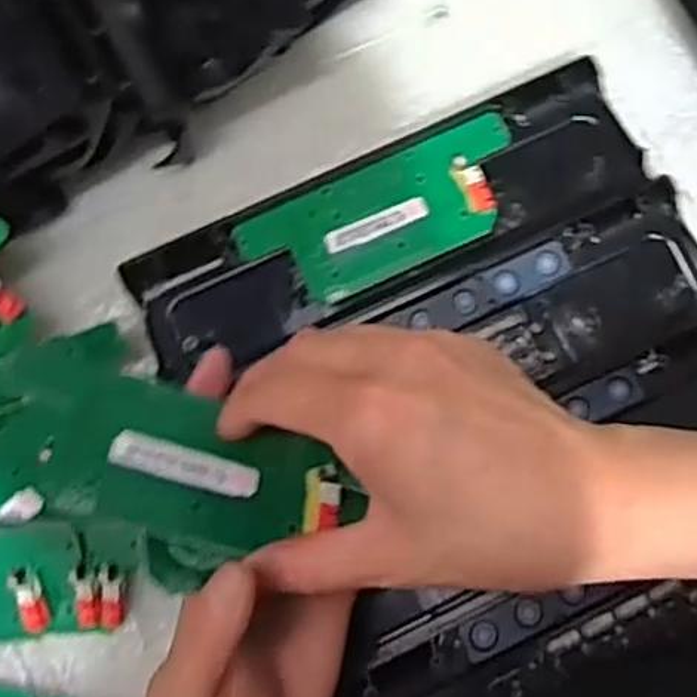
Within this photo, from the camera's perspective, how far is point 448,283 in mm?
422

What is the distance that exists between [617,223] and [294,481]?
0.648 ft

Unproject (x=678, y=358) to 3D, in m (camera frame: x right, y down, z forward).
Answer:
(0.152, 0.005, 0.395)

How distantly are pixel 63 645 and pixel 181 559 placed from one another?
0.536 feet

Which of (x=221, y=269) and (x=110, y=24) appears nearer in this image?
(x=110, y=24)

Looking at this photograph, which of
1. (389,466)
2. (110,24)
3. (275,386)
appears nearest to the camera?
(389,466)

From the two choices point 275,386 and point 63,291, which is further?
point 63,291

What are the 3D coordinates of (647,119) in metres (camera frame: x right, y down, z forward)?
(0.150, -0.115, 0.422)

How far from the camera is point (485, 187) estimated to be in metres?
0.416

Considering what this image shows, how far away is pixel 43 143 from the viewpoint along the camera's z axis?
0.393 m

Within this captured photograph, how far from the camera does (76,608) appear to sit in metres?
0.413

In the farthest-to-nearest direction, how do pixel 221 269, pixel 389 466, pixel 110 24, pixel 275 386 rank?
1. pixel 221 269
2. pixel 110 24
3. pixel 275 386
4. pixel 389 466

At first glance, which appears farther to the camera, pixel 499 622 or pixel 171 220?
pixel 171 220

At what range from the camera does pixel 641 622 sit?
0.395 m

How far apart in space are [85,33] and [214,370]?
0.531 ft

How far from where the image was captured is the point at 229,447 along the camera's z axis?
32.5cm

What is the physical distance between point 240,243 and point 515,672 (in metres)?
0.231

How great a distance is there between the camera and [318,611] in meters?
0.350

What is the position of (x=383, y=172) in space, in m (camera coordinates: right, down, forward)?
(0.017, -0.086, 0.429)

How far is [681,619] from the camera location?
391mm

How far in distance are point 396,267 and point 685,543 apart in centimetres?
20.2

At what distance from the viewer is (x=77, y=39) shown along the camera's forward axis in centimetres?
38.3

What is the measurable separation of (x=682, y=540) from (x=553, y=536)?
41 mm
